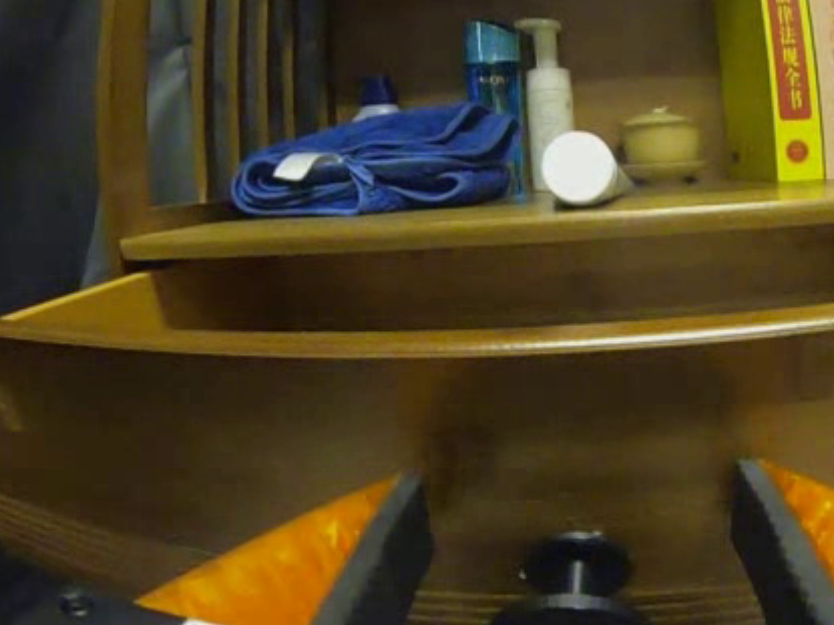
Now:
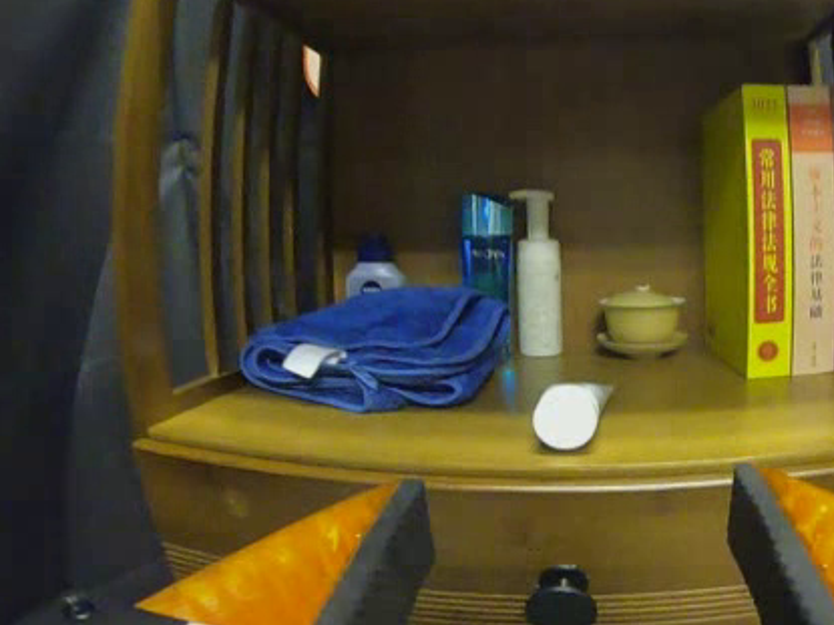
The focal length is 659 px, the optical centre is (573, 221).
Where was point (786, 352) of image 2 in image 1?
[818, 153]
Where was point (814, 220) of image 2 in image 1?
[832, 14]
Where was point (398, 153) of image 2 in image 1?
[401, 3]
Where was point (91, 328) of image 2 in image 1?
[95, 230]
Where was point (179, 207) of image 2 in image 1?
[184, 106]
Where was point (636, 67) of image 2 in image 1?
out of view
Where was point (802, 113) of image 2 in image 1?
out of view
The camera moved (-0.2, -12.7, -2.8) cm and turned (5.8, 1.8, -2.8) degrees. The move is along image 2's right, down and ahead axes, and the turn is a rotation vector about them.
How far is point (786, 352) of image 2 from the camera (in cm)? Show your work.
Same point in image 1: (818, 153)
Lens distortion: too large to triangulate
Depth by eye: about 52.3 cm
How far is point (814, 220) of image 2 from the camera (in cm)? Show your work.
Same point in image 1: (832, 14)
Lens distortion: too large to triangulate
Depth by eye: about 52.9 cm
